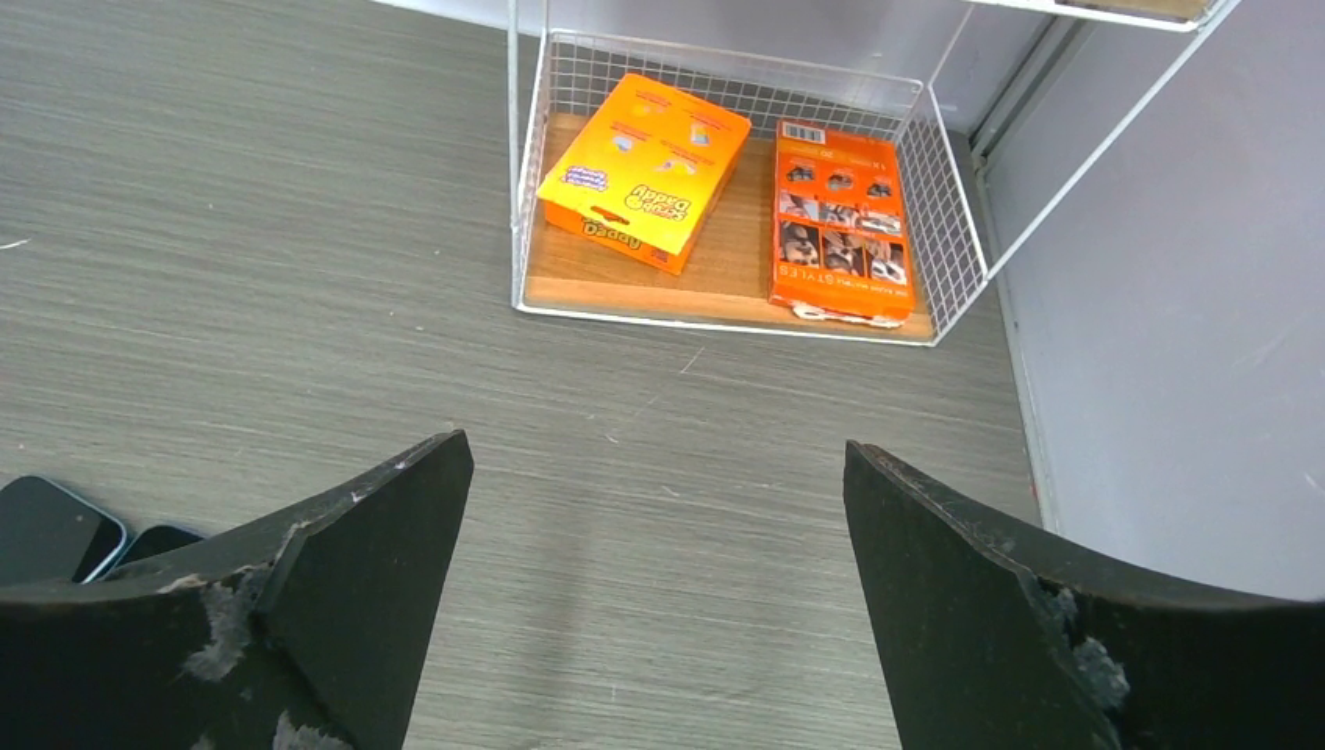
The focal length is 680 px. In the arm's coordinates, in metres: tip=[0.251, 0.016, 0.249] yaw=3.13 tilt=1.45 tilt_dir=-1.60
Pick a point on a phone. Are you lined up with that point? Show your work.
Phone: at (61, 538)
Spot straight below the gripper: (593, 656)
Offset right in the image ≈ -0.266 m
Offset up in the image ≈ 0.043 m
Image right, in the arm's axes = (cos(yaw), sin(yaw)) = (cos(3.13), sin(3.13)) = (-1.000, 0.012)
Image up, in the arm's axes = (-sin(yaw), cos(yaw)) = (-0.012, -1.000)
Move = offset right · image right + offset up · image up = -0.266 · (-1.000, 0.012) + 0.043 · (-0.012, -1.000) = (0.265, -0.046) m
New position = tip + move = (0.251, 0.016) + (0.265, -0.046) = (0.516, -0.030) m
Length of the move = √(0.265² + (-0.046)²) = 0.269 m
Lined up (within 0.02 m)? 0.269 ≥ 0.02, so no
